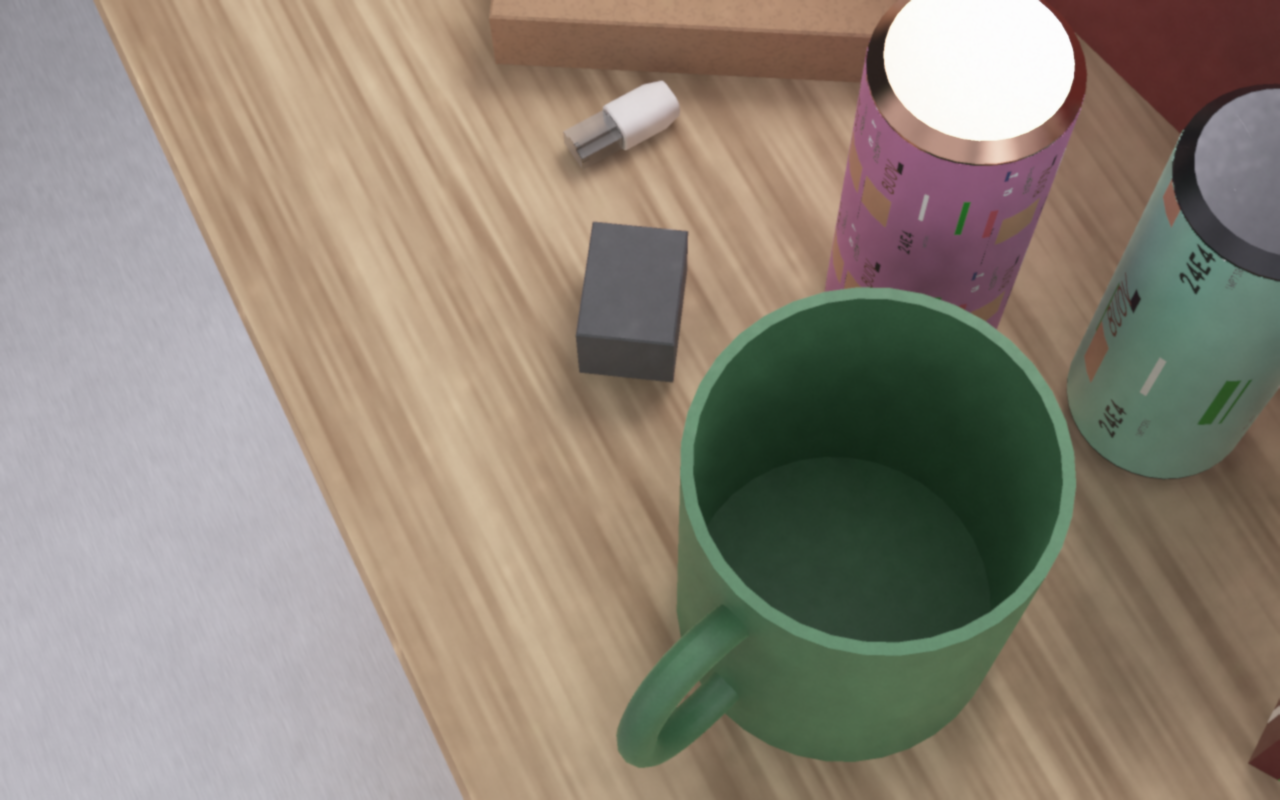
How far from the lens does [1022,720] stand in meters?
0.521

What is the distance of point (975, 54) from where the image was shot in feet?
1.474

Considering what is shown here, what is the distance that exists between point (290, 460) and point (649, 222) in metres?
1.028

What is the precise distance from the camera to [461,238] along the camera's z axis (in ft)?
1.912

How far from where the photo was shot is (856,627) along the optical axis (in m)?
0.528

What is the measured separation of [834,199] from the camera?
0.587m

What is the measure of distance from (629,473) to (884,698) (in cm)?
12.6

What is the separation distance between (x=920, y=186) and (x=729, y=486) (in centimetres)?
11.6

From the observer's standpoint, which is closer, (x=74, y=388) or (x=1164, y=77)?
(x=1164, y=77)

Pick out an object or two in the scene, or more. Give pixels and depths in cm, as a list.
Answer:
- block (632, 301): 54.3 cm
- can (955, 148): 44.1 cm

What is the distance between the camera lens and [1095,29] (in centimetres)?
60.0

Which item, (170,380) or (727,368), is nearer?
(727,368)

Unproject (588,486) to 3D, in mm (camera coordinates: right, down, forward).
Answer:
(-15, 25, 550)

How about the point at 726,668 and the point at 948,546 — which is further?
the point at 948,546

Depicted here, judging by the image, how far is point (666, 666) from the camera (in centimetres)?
43.4

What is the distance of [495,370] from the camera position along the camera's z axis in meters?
0.565

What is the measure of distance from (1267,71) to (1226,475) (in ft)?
0.384

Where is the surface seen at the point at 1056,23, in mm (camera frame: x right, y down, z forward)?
(100, -90, 453)
